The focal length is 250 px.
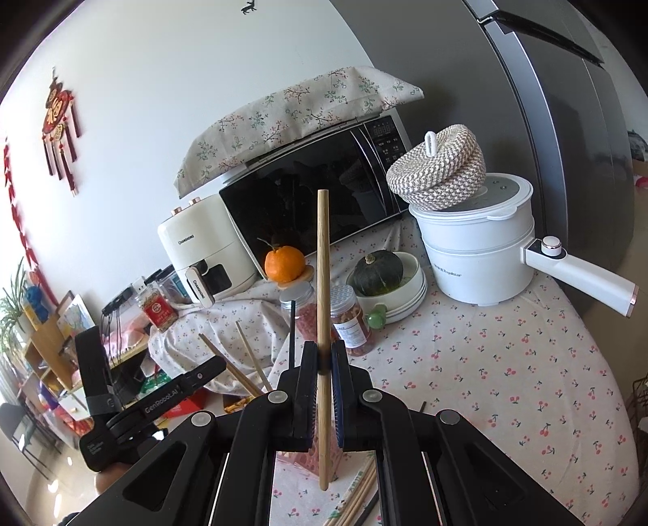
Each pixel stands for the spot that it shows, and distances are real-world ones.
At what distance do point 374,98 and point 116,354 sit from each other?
121.2 cm

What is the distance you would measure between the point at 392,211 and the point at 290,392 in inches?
22.66

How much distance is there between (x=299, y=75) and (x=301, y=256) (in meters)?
0.705

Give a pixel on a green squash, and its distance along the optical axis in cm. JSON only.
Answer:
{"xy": [379, 267], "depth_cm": 45.0}

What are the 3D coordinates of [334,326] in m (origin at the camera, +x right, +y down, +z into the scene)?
(0.014, 0.068, 0.404)

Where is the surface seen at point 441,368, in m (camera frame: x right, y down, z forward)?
(0.172, 0.125, 0.329)

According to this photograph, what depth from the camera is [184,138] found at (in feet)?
2.259

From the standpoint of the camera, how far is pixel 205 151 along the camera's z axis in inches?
17.20

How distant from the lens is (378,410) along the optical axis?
0.236ft

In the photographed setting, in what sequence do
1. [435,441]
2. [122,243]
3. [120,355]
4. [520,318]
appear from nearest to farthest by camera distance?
[435,441], [520,318], [120,355], [122,243]

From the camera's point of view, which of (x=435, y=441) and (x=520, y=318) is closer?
(x=435, y=441)

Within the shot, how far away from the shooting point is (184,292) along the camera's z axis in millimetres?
738

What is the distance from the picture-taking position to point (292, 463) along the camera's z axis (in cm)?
19.9

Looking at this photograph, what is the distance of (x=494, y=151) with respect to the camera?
1.375 ft

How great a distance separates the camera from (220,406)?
0.899m

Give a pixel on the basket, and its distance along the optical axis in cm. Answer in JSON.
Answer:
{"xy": [308, 461], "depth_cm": 22.3}

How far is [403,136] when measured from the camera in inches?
19.83

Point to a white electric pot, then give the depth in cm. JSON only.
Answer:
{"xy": [482, 251], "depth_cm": 31.7}

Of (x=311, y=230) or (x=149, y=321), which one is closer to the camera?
(x=311, y=230)

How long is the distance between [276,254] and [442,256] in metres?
0.308
